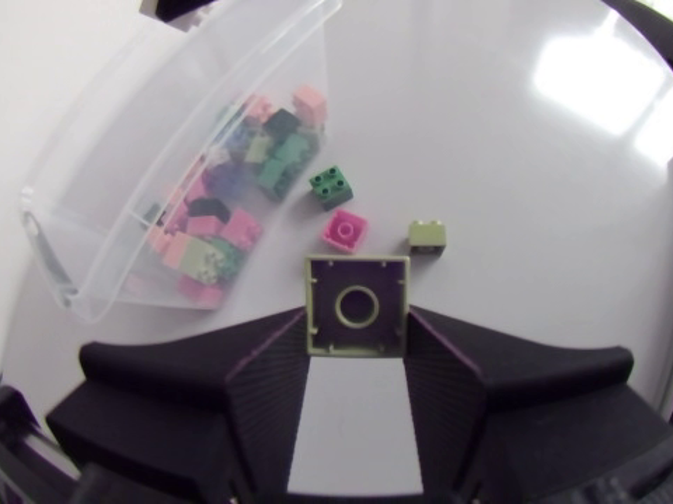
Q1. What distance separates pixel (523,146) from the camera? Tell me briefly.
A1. Approximately 29.8 cm.

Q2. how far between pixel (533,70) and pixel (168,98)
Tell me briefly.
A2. They're about 46.9 cm apart.

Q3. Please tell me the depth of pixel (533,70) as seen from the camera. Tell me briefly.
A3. It's 32.9 cm away.

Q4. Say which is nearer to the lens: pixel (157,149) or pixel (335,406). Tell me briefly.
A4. pixel (335,406)

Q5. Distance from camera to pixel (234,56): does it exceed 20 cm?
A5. Yep

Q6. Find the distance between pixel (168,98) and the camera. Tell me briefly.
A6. About 27.5 cm from the camera.

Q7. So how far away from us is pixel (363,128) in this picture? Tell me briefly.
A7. 33.5 cm.

